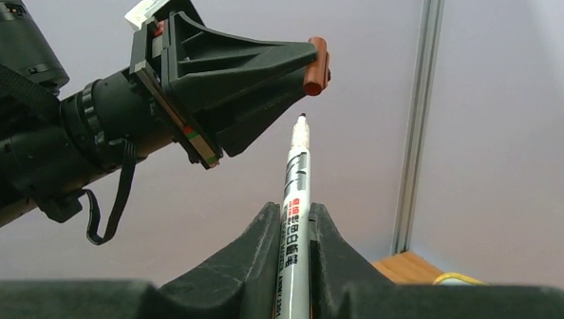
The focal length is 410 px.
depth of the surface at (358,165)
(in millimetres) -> The camera is 880 millimetres from the surface at (358,165).
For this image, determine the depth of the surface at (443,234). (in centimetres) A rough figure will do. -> Close to 90 centimetres.
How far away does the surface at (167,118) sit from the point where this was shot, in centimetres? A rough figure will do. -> Its depth is about 24 centimetres.
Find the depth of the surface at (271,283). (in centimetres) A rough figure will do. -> Close to 10 centimetres.
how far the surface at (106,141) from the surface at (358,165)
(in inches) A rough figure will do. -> Close to 27 inches.
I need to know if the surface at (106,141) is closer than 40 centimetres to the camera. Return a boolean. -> true
